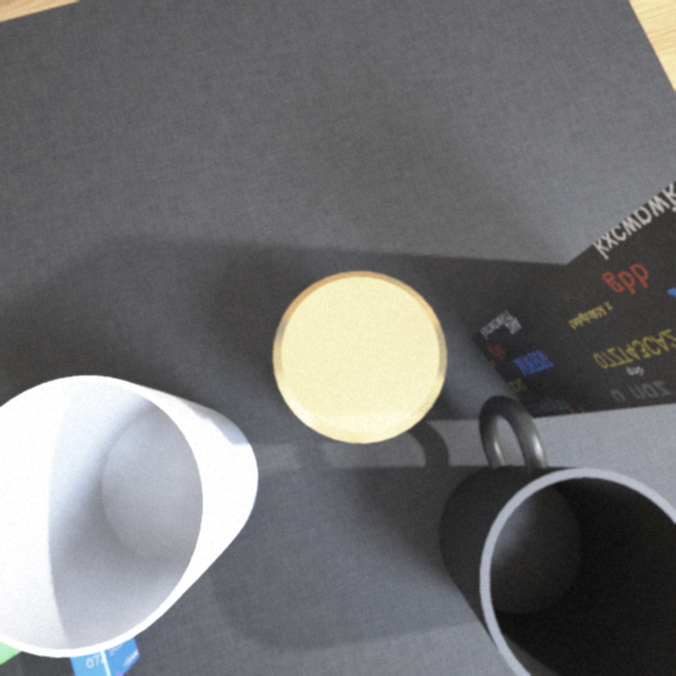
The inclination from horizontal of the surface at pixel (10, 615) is 90°.
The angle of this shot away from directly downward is 11°.
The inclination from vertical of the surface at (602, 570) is 2°.
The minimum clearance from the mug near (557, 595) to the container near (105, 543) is 10.6 cm.
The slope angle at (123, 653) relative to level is 90°.
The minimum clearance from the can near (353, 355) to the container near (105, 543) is 3.5 cm.
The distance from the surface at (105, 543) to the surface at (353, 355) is 18.4 cm.
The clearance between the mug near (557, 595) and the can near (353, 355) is 3.2 cm.
